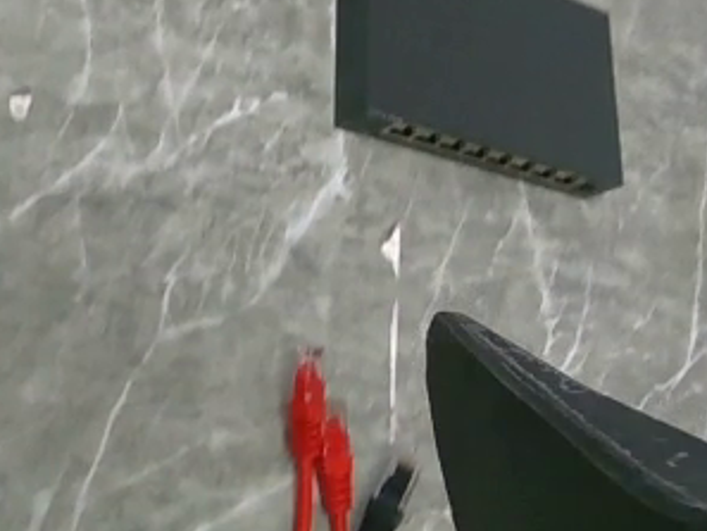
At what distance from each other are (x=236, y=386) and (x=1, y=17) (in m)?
0.170

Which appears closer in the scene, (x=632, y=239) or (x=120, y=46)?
(x=120, y=46)

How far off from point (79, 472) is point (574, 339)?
26.2 centimetres

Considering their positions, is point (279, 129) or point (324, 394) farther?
point (279, 129)

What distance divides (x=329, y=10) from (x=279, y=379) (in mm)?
177

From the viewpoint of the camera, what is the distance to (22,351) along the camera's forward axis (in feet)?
1.042

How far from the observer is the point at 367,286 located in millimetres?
414

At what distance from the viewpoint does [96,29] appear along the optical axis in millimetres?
362

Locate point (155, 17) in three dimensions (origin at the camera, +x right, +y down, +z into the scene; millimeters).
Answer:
(-82, -104, 380)

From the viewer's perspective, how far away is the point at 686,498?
3.20 inches

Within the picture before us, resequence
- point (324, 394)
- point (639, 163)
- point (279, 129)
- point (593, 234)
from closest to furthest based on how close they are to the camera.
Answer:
1. point (324, 394)
2. point (279, 129)
3. point (593, 234)
4. point (639, 163)

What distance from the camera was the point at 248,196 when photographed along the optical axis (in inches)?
15.25

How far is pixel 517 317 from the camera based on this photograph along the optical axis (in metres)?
0.462

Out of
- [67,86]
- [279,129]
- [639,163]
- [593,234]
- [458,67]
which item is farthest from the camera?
[639,163]

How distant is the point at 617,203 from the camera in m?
0.526

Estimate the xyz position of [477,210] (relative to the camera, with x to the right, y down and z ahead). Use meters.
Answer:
(0.058, -0.027, 0.463)

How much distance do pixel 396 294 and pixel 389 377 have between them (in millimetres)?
38

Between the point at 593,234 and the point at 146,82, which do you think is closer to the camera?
the point at 146,82

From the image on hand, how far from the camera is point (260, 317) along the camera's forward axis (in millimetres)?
379

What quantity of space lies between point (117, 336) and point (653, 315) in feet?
0.992

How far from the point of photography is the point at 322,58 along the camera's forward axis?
42.8 centimetres

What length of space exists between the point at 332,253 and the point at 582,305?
5.92 inches

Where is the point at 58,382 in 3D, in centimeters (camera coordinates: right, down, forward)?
(-10.5, 4.2, 32.3)
